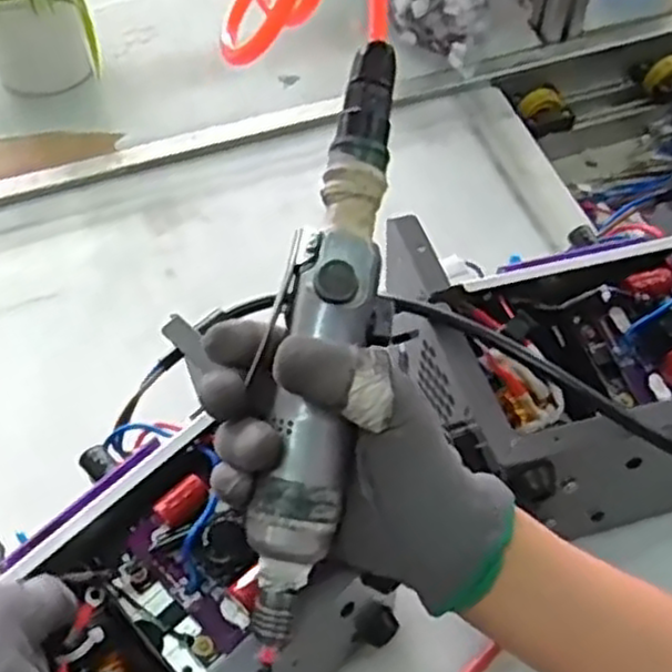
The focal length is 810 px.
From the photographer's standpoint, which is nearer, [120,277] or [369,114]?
[369,114]

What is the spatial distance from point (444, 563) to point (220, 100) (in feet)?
1.84

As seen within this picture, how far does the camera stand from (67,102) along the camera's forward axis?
78.2 cm

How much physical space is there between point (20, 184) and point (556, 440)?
0.54m

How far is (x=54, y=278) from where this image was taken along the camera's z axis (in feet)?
2.19

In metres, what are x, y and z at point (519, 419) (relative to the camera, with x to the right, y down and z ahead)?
(0.106, 0.049, 0.464)

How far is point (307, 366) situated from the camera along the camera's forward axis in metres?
0.32

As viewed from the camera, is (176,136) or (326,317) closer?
(326,317)

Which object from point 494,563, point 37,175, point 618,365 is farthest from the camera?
point 37,175

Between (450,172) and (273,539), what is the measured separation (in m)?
0.49

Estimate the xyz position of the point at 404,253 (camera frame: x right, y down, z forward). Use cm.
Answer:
(4.1, -4.9, 48.9)

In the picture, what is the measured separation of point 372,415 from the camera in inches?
12.94

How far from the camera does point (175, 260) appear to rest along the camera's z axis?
670 millimetres

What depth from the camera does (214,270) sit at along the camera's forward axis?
66.0 cm

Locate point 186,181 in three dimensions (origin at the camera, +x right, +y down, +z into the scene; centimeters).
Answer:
(-13.1, -13.5, 72.8)

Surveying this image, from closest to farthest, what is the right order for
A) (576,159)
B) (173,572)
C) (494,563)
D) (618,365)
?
1. (494,563)
2. (173,572)
3. (618,365)
4. (576,159)

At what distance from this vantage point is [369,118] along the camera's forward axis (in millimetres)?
371

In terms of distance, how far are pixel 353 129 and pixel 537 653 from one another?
0.25 metres

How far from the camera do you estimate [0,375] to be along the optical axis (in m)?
0.62

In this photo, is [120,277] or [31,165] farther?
[31,165]

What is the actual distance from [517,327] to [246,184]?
339 mm

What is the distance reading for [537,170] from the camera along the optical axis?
725 millimetres
